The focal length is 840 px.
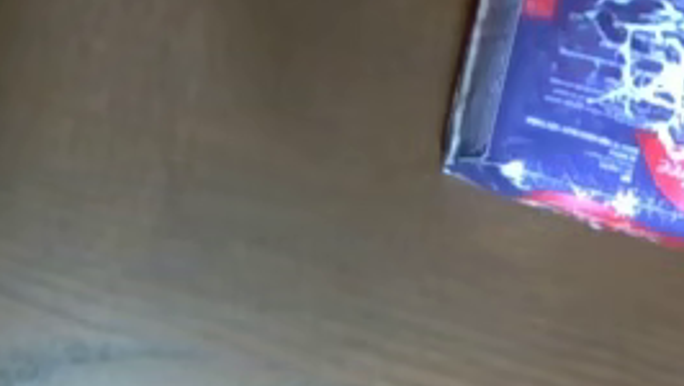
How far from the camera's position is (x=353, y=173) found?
37.7cm

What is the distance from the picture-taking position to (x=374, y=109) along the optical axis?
0.380 metres

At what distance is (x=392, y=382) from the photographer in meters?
0.375

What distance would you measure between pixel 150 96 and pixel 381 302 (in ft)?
0.441

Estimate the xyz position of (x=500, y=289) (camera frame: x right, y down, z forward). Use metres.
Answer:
(0.074, 0.045, 0.384)

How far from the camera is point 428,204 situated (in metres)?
0.381

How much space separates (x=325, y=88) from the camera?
377mm

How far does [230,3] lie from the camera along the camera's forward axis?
37.3 centimetres

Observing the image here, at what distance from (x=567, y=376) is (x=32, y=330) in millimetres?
242

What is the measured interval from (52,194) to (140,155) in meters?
0.040

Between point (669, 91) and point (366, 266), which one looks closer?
point (669, 91)

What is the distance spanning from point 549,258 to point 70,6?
23.7 centimetres

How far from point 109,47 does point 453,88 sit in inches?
5.94

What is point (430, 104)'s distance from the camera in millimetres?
384

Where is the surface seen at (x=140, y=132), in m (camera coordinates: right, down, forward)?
(-0.086, -0.025, 0.365)

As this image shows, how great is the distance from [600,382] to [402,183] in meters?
0.135

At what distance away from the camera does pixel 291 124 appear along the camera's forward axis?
37.4 centimetres

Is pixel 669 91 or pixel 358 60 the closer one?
pixel 669 91

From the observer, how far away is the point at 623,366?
0.391 m

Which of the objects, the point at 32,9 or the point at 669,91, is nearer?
the point at 669,91

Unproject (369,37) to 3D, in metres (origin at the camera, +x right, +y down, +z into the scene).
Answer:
(0.012, -0.068, 0.381)
